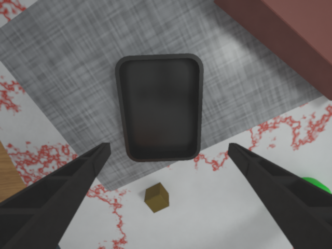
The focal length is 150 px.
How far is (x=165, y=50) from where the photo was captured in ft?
0.715

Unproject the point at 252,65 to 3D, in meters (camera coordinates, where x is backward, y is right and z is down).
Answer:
(-0.226, 0.127, -0.086)

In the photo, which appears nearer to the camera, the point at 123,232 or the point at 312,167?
the point at 312,167

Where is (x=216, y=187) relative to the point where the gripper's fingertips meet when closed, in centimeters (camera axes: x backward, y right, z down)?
(-16.6, 9.6, 10.1)

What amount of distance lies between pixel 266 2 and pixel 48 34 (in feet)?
0.864

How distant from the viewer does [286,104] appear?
0.807 feet

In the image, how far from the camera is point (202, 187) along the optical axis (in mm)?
299

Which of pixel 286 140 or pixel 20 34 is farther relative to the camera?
pixel 286 140

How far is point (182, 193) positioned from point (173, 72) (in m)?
0.227

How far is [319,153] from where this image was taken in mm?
277

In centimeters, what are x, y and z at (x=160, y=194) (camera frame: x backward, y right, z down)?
(-26.5, -1.0, 12.0)

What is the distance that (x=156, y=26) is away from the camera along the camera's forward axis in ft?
0.682

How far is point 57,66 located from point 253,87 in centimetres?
29.4

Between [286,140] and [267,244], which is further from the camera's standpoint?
[267,244]

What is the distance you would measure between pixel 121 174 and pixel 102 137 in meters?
0.080

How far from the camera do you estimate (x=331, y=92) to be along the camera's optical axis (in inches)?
8.62

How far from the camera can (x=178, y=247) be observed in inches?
14.04

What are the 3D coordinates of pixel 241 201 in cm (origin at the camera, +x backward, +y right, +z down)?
(-31.2, 15.3, 15.5)

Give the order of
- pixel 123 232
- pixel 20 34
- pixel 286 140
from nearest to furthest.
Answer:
1. pixel 20 34
2. pixel 286 140
3. pixel 123 232

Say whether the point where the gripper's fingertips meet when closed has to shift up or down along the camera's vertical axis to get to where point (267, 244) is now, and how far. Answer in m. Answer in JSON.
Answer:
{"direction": "down", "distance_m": 0.255}

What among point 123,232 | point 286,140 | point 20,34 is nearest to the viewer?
point 20,34

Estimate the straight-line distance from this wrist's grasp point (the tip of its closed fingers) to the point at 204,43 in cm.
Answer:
16.5

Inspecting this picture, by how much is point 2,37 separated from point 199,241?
505 millimetres

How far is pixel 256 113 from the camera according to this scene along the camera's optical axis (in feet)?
0.821

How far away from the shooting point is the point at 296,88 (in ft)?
0.779

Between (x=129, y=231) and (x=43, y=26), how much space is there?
15.58 inches

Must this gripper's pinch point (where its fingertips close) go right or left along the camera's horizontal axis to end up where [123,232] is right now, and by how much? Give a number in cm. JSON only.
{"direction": "left", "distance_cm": 9.6}
